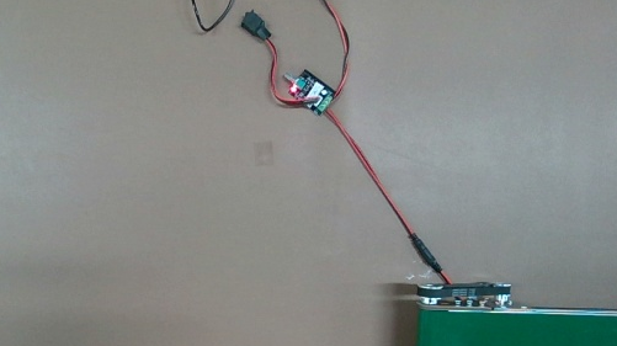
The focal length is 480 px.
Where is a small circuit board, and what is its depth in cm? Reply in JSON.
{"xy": [307, 86], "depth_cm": 58.1}
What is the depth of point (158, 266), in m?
0.610
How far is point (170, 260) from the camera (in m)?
0.610
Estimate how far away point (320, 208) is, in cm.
60.3
